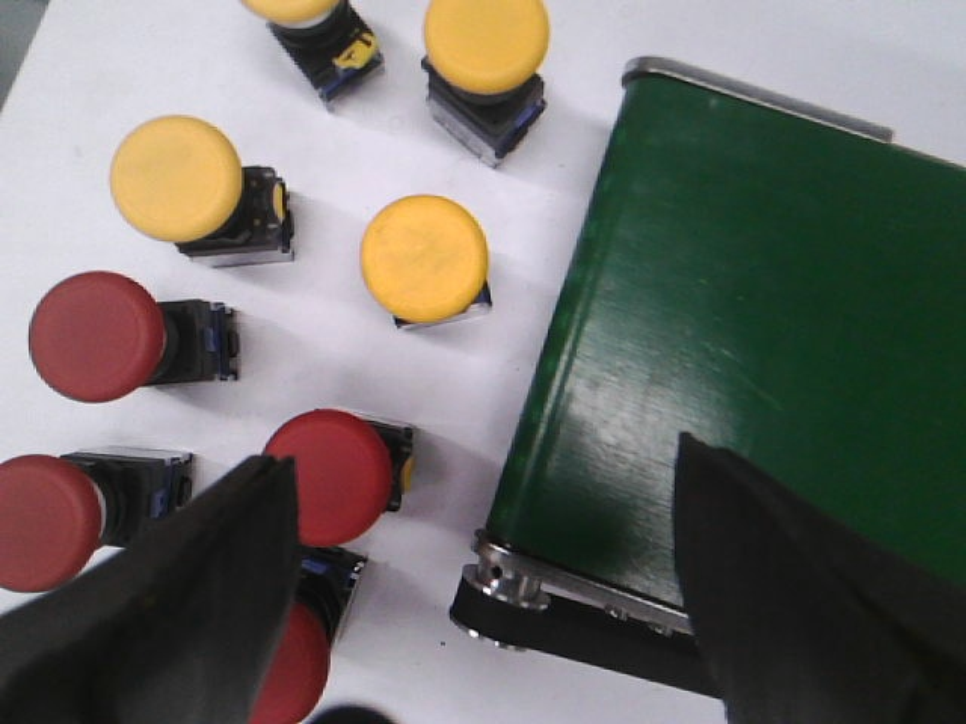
(1) I'm curious how wide the red button at x=95, y=325 is.
[a] 4 centimeters
[b] 18 centimeters
[c] 8 centimeters
Solution: [a] 4 centimeters
(2) Judging by the image, how wide do you think the yellow button at x=424, y=245 is?
[a] 7 centimeters
[b] 14 centimeters
[c] 4 centimeters
[d] 2 centimeters
Solution: [c] 4 centimeters
(3) how far apart the yellow button at x=424, y=245 and the red button at x=95, y=325
[a] 2 centimeters
[b] 3 centimeters
[c] 5 centimeters
[d] 10 centimeters
Solution: [d] 10 centimeters
